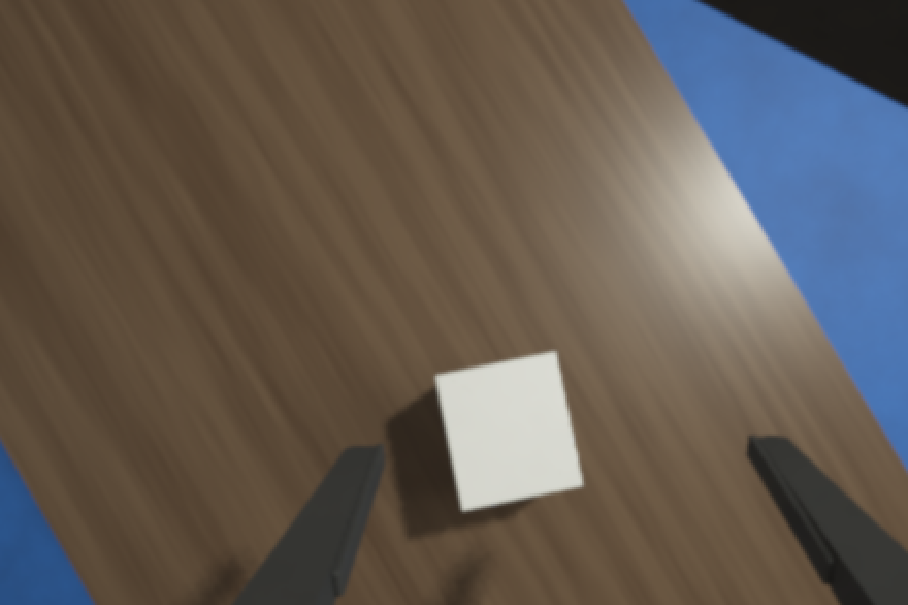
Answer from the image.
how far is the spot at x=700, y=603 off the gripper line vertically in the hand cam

Down: 13.3 cm

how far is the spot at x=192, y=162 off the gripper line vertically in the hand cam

Up: 4.0 cm

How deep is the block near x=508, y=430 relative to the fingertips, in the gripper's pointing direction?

8.0 cm

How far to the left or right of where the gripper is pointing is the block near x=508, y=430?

Left: 1.3 cm

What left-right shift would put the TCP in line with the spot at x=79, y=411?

Left: 19.4 cm

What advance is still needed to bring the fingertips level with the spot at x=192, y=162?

17.4 cm

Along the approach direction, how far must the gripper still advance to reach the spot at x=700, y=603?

9.5 cm

